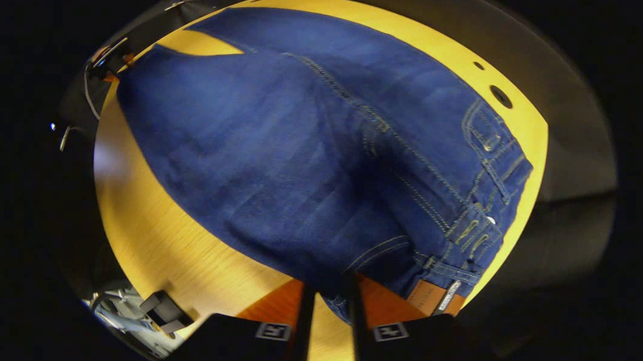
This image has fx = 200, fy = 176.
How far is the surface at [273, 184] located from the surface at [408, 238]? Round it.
12 cm

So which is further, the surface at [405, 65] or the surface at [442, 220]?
the surface at [405, 65]

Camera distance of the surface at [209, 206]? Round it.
14 cm

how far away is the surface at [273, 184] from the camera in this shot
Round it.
15 cm

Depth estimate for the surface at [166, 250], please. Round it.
14 cm

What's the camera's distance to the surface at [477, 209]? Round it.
13 cm

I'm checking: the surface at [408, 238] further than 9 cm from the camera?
yes

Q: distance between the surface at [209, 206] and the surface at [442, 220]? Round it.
19 cm

